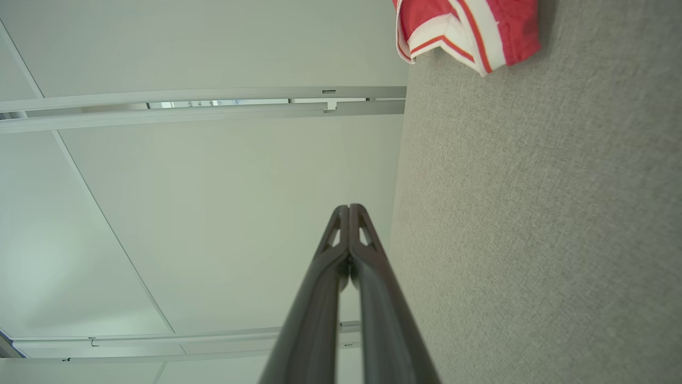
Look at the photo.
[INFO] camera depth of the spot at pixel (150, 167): 77 centimeters
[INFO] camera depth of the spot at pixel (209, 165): 78 centimeters
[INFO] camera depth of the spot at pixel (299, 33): 63 centimeters
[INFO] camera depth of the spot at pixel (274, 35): 63 centimeters
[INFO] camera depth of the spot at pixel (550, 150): 15 centimeters
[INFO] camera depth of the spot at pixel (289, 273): 103 centimeters
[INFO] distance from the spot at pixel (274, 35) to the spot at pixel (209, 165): 41 centimeters
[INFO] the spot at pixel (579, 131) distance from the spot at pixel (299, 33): 65 centimeters
